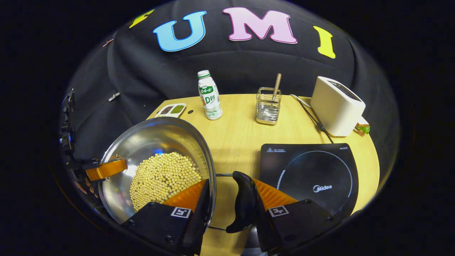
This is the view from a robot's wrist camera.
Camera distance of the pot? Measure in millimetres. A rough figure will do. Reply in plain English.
Maybe 215 mm.

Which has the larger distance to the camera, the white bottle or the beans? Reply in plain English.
The white bottle is further away.

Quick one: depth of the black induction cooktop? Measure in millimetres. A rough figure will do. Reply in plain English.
Maybe 176 mm.

